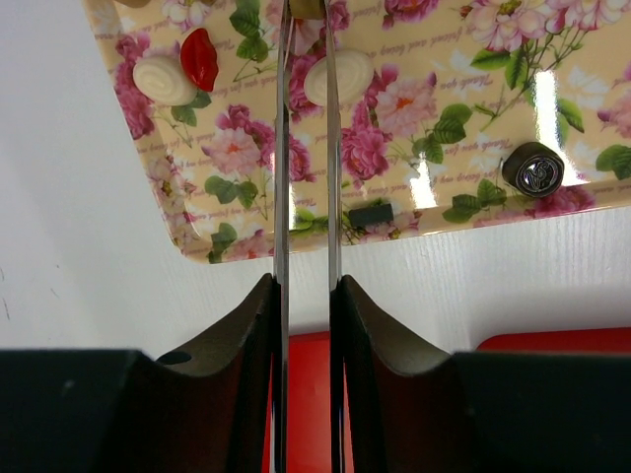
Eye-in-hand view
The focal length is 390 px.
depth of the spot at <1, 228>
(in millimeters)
313 millimeters.
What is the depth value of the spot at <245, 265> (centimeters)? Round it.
28 centimeters.
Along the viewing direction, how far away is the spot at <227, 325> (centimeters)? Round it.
9 centimeters.
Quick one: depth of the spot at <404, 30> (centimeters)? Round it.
20 centimeters.
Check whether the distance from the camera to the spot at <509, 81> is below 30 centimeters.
Yep.
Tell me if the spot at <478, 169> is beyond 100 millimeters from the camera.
Yep.
